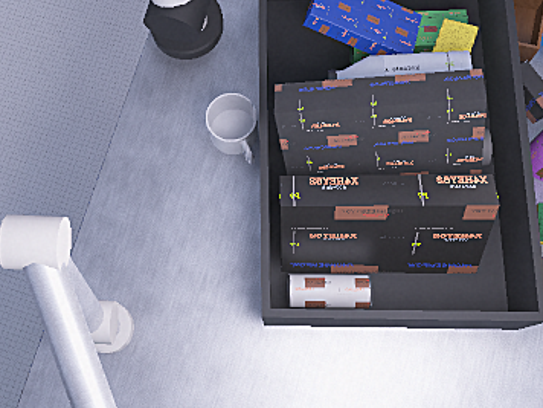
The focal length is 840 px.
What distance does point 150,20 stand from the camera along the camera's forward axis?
1.41 m

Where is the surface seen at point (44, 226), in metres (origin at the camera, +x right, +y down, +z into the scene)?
(-0.260, 0.027, 0.949)

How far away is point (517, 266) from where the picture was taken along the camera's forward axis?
1.36m

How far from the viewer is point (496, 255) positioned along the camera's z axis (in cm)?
144.4

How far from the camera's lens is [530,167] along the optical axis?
1.30 m

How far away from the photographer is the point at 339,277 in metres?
1.40

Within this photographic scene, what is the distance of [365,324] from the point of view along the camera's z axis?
1.37 m

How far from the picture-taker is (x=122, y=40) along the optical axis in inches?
91.46

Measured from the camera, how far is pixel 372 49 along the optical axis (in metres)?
1.38

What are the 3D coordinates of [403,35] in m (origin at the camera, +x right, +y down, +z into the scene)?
(0.214, -0.274, 1.387)
